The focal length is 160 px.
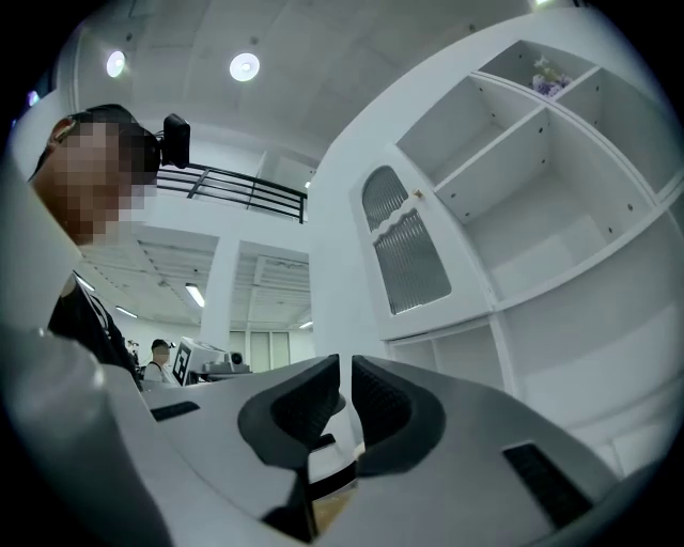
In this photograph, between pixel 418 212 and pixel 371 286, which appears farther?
pixel 371 286

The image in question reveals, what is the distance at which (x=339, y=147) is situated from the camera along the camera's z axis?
1.81m

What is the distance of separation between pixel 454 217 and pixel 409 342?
15.59 inches

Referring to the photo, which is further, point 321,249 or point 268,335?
point 268,335

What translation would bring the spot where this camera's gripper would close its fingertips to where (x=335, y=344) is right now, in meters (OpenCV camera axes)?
(-0.057, 0.516, 1.104)

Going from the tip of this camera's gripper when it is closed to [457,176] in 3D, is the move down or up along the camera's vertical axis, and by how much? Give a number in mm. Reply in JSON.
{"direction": "up", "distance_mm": 304}

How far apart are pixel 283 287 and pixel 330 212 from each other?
2.20m

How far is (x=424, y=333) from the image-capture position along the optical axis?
14.89 inches

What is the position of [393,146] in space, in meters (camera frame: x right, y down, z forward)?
(0.198, -0.493, 0.522)

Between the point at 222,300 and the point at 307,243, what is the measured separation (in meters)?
1.22

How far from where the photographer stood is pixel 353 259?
115.8 centimetres

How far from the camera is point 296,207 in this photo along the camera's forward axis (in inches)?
99.50

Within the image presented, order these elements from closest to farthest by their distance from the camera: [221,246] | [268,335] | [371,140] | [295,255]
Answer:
[371,140]
[221,246]
[295,255]
[268,335]

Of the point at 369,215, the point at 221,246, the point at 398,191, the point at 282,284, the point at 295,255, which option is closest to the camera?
the point at 398,191

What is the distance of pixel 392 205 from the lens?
49.9 cm

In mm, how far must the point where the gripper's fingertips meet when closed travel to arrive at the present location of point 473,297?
321

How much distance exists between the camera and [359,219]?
63.9 centimetres

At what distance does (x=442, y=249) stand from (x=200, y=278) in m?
3.82

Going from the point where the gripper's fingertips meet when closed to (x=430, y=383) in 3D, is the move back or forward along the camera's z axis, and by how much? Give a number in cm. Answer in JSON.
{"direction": "back", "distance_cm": 4.4}

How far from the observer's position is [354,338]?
101.1 centimetres

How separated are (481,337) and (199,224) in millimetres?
2373

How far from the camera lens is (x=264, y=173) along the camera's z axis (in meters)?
3.53

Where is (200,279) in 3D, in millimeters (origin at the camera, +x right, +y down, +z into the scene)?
(-2878, 135, 2627)

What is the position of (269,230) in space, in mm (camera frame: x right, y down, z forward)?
(-901, -524, 1851)

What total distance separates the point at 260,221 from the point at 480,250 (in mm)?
2106

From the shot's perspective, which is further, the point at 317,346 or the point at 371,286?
the point at 317,346

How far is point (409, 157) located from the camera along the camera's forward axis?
57.7 cm
